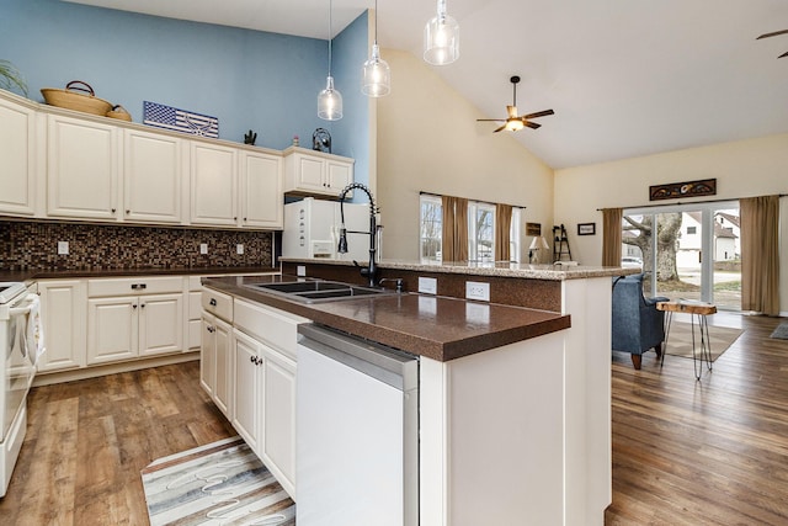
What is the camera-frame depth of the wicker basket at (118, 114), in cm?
347.2
